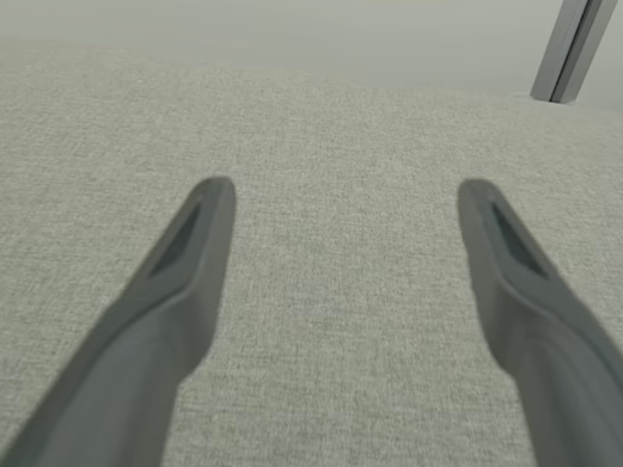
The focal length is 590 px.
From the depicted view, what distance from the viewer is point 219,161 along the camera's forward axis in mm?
322

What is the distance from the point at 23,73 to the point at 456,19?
50.2 cm

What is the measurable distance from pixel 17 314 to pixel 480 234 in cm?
20.0

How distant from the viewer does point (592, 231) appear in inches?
11.88

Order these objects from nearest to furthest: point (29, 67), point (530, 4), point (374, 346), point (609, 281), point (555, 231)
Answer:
point (374, 346)
point (609, 281)
point (555, 231)
point (29, 67)
point (530, 4)

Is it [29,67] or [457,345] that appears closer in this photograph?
[457,345]

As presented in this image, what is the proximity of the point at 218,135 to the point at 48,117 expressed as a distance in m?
0.100

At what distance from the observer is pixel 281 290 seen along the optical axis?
252 millimetres

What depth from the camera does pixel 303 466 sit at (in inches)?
7.82

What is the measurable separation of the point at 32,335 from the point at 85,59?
0.894 ft

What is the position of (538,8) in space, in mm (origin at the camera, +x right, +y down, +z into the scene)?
(282, -279, 673)

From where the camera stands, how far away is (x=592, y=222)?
307 mm

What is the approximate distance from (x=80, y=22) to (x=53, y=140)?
1.654ft

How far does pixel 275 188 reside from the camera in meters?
0.306

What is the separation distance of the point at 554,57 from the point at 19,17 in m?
0.696

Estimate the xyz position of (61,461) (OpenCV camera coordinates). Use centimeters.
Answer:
(-2.5, 2.2, 6.3)

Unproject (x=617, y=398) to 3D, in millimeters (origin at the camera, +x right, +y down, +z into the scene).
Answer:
(34, 18, 65)

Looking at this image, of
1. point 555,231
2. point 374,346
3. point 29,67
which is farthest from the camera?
point 29,67

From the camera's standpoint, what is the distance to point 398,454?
204 millimetres

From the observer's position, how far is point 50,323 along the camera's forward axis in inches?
9.17

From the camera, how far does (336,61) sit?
0.744 meters

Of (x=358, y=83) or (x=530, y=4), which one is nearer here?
(x=358, y=83)
